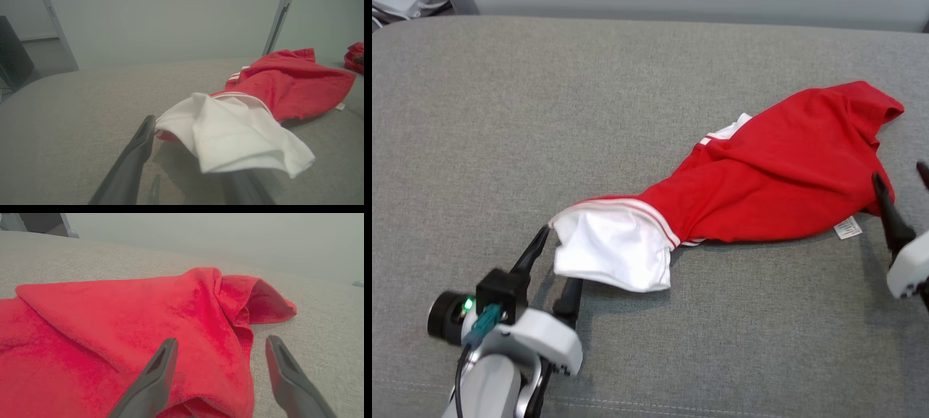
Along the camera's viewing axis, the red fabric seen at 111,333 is 14.2 centimetres out.
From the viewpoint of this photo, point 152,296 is 18.1 centimetres away.
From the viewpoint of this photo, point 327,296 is 26.3 centimetres away.
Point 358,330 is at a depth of 20.7 centimetres.
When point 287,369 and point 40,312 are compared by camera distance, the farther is point 40,312.
